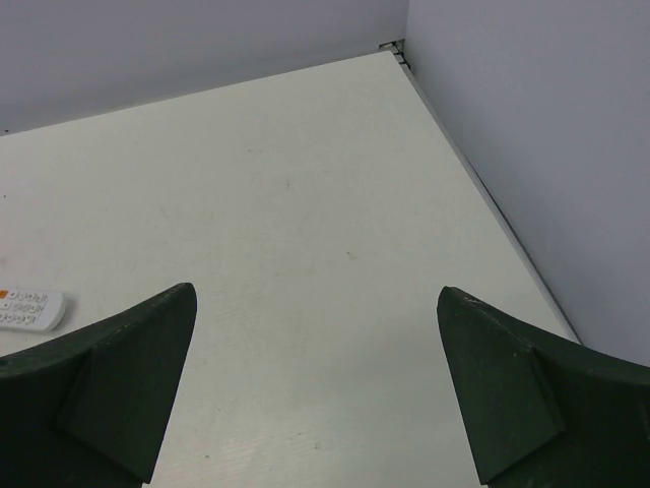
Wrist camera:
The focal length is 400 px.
Point 568,314 lies at roughly 43.3 cm from the camera.
From the lens, point 237,292 is about 45.3 cm away.
The distance between the lens and point 103,303 is 45.6 cm.
The camera's distance to point 211,356 comes out to 41.4 cm.
Measured in 3D, the distance from point 211,356 to point 298,438 is 12.1 cm.
A straight line from point 568,314 to point 237,292 would be 36.6 cm long.
The distance from the camera to point 298,438 is 36.6 cm.
For point 621,215 versus point 461,248, closer to the camera is point 621,215.
